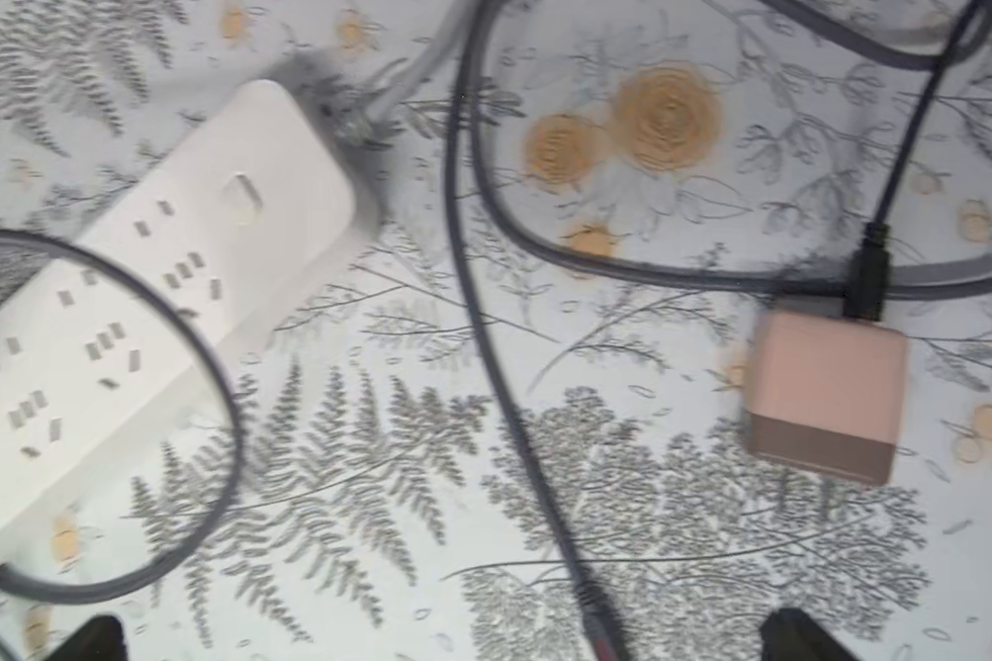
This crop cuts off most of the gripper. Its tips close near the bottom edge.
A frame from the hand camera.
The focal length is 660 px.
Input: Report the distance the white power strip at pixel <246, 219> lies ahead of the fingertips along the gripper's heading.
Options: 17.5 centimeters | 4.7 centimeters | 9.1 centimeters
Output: 17.5 centimeters
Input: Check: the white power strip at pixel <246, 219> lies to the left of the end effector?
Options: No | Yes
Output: Yes
